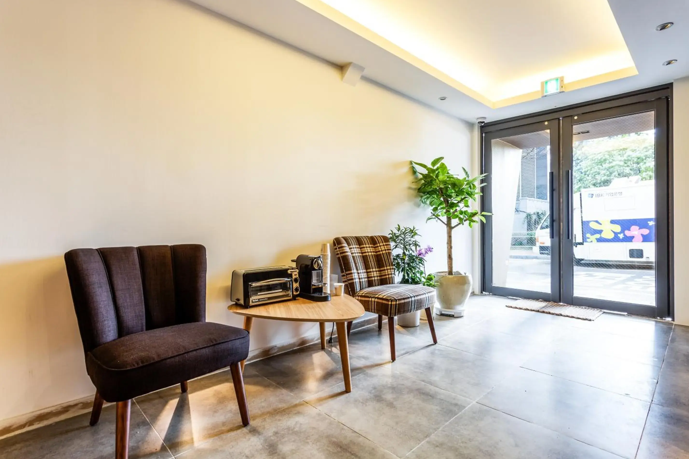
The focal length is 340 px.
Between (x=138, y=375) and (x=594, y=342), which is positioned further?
(x=594, y=342)

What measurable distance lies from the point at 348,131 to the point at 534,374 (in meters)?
2.56

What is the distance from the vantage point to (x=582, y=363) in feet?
8.29

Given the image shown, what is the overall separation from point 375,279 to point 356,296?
43 centimetres

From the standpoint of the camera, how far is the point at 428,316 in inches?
115

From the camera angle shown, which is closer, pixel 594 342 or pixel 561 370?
pixel 561 370

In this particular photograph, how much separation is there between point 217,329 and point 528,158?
4.65 metres

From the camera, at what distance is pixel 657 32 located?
2669 mm

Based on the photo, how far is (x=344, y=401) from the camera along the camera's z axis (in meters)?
1.99

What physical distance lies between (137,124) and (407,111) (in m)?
2.92

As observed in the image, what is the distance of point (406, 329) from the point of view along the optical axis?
342cm

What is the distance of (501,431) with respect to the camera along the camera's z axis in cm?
168

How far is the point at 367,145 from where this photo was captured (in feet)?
11.6

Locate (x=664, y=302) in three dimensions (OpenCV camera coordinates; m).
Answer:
(3.50, 0.80, 3.71)

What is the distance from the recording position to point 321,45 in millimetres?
2894

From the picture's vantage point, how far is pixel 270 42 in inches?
109

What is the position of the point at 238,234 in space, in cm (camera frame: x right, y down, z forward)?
(-80, 4, 255)

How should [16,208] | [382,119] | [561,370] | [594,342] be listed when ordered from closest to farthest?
[16,208], [561,370], [594,342], [382,119]

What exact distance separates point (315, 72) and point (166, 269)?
2139 millimetres

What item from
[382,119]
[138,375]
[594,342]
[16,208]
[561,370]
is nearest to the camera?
[138,375]

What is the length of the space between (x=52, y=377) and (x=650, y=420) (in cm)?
321

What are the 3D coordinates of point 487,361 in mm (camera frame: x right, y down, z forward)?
(1094, 1009, 2573)
